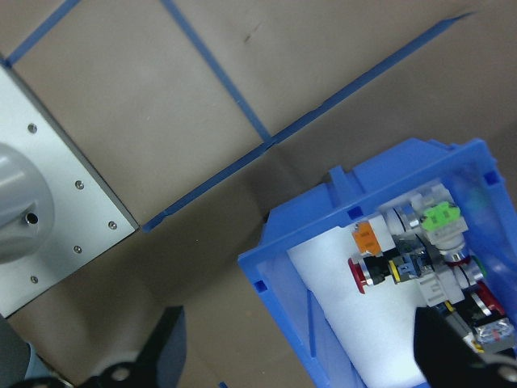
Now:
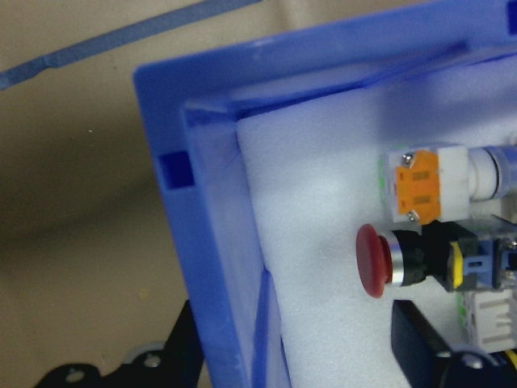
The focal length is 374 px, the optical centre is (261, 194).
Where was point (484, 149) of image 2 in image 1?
[394, 210]
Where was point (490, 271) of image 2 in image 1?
[413, 269]
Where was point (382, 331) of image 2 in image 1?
[379, 305]
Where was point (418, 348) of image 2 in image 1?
on the gripper
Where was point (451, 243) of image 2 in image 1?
[389, 261]
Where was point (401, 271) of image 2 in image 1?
[370, 278]
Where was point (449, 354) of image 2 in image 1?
on the gripper
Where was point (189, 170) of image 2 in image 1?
[264, 285]
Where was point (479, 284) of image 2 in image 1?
[411, 276]
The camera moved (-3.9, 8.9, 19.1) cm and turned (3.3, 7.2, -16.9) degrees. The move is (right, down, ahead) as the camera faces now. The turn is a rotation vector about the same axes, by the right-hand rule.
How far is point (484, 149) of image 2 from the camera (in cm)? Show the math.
Same point in image 1: (394, 210)
Lens distortion: small
With the camera's turn undone = (394, 210) rotated by (-3.3, -7.2, 16.9) degrees = (331, 261)
Disparity in x = 331 - 484 = -153 px
Pixels from centre = 331 - 261 = 70 px
Depth = (focal length × move right - pixels from centre × move ahead) / disparity = (374 × (-3.9) - 70 × 19.1) / (-153) = (-1458.6 - 1337) / (-153) = -2795.6 / (-153) = 18.3 cm
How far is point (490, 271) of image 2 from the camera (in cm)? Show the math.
Same point in image 1: (413, 269)
Lens distortion: small
With the camera's turn undone = (413, 269) rotated by (-3.3, -7.2, 16.9) degrees = (333, 322)
Disparity in x = 333 - 490 = -157 px
Pixels from centre = 333 - 261 = 72 px
Depth = (focal length × move right - pixels from centre × move ahead) / disparity = (374 × (-3.9) - 72 × 19.1) / (-157) = (-1458.6 - 1375.2) / (-157) = -2833.8 / (-157) = 18.0 cm
